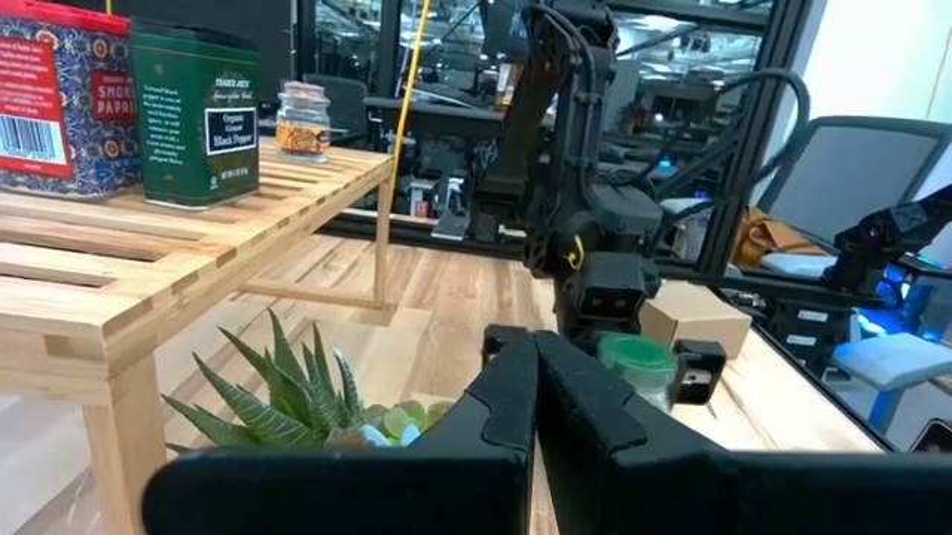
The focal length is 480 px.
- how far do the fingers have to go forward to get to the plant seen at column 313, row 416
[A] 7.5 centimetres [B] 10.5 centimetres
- A
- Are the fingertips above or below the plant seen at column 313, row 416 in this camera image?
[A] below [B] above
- B
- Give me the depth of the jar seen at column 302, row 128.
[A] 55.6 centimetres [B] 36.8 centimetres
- B
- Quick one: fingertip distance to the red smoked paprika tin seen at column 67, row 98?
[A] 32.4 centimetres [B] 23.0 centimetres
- B
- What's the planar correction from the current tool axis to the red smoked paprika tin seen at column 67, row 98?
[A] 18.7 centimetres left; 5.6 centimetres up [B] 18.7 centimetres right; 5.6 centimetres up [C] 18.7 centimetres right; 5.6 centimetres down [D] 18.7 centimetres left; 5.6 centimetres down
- A
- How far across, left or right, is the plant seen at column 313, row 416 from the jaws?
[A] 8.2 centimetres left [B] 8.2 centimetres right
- A
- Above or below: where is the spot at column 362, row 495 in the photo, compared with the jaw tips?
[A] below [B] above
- A
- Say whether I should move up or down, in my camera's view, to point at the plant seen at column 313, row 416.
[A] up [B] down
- B
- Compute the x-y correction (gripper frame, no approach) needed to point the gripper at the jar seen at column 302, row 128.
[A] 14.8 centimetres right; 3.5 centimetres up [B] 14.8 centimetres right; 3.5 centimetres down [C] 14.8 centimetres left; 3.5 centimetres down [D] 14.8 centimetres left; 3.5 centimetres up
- D
